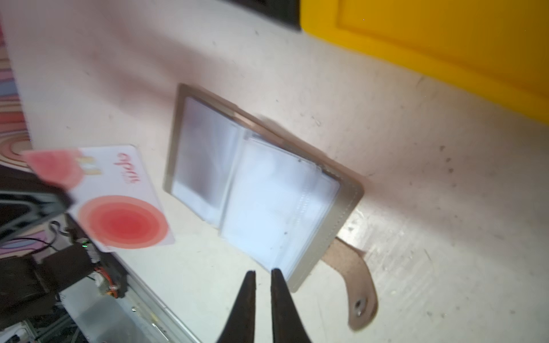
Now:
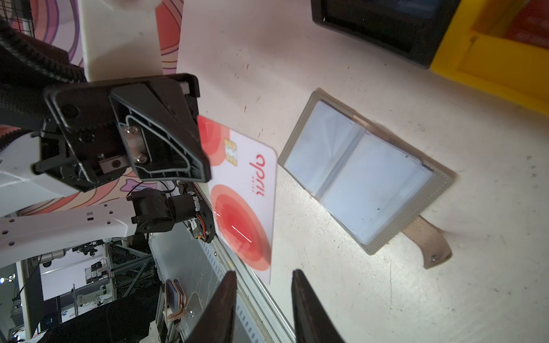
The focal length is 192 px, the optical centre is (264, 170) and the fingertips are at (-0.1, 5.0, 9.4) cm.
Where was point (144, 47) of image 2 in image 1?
out of view
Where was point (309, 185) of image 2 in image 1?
[206, 214]
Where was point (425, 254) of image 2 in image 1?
[349, 291]
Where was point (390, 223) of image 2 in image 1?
[306, 252]
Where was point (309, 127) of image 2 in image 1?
[186, 137]
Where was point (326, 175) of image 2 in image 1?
[221, 199]
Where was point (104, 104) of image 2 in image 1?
out of view
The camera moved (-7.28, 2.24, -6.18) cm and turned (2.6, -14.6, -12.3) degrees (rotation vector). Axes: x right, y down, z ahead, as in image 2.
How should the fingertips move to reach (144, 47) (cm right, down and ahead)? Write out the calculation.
In image 1: out of view, so can't triangulate
Estimated depth ≈ 13.6 cm
Right of the camera ≈ -8.5 cm
Down from the camera ≈ -8.2 cm
Offset = (right, down, depth) − fingertips = (-8.5, -8.2, 13.6) − (-0.1, 5.0, 9.4) = (-8.4, -13.2, 4.2) cm
Between the fingers? no
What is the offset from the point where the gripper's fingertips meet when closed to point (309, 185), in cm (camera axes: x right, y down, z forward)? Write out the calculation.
In image 1: (206, 214)
Lens distortion: small
Corrected for the turn = (206, 214) rotated by (-2.6, 14.6, 12.3) degrees = (247, 213)
Shift in x = 247 − 309 = -62 px
Pixels from centre = 247 − 264 = -17 px
Depth = (focal length × move right − pixels from centre × move ahead) ÷ shift = (192 × (-7.28) − (-17) × (-6.18)) ÷ (-62) = (-1397.76 − 105.06) ÷ (-62) = -1502.82 ÷ (-62) = 24.2 cm
Right of the camera ≈ 5.7 cm
Down from the camera ≈ 1.7 cm
Offset = (right, down, depth) − fingertips = (5.7, 1.7, 24.2) − (-0.1, 5.0, 9.4) = (5.8, -3.3, 14.8) cm
Between the fingers? no
